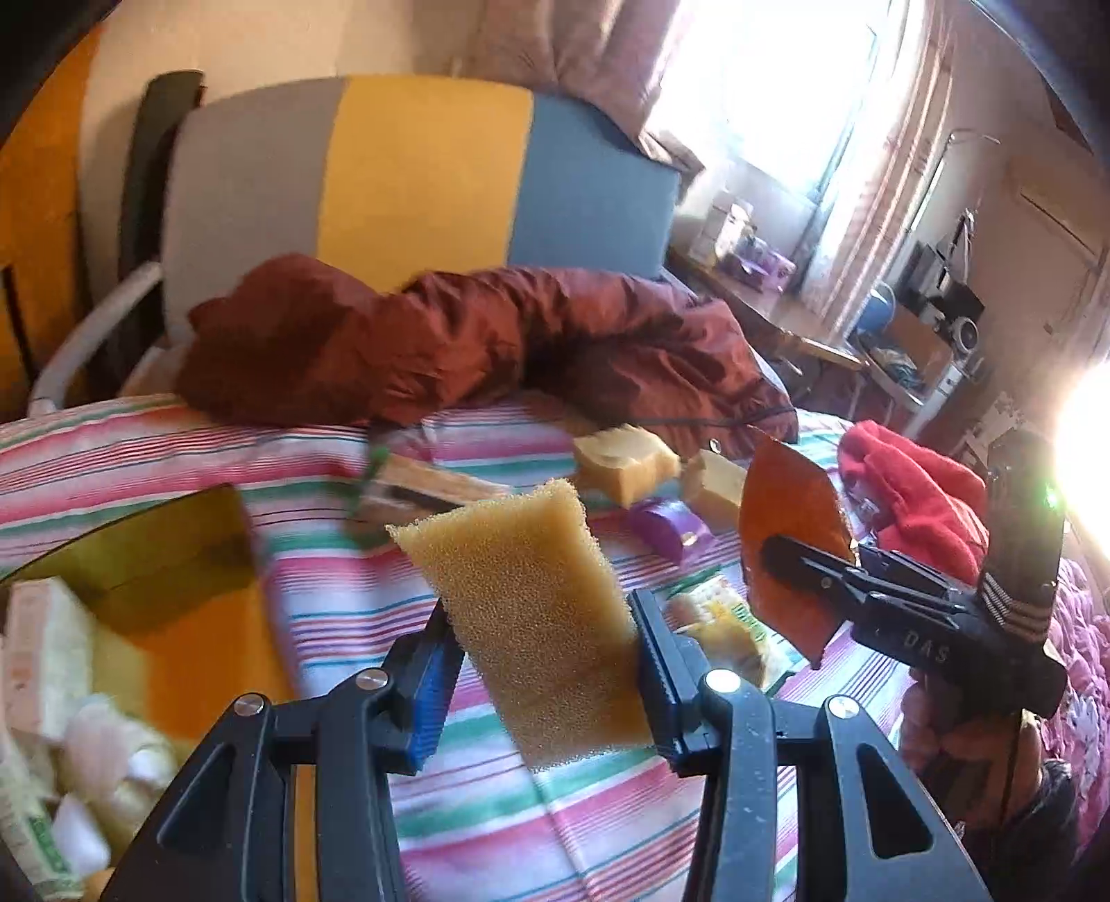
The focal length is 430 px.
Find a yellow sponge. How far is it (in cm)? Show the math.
Pixel: (534, 611)
Edges: (471, 662), (621, 588)
Size in the image = √((621 − 471)² + (662 − 588)²) = 167 px
Physical size ≈ 4.1 cm
Depth = focal length × physical size / size in the image = 430 × 4.1 / 167 = 10.6 cm
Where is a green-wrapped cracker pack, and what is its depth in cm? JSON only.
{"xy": [415, 492], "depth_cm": 26.8}
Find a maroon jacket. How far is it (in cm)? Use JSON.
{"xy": [451, 346], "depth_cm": 29.4}
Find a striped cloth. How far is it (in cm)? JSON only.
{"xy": [333, 603], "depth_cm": 22.5}
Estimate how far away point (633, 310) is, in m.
0.387
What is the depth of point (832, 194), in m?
1.018
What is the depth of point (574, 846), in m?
0.161
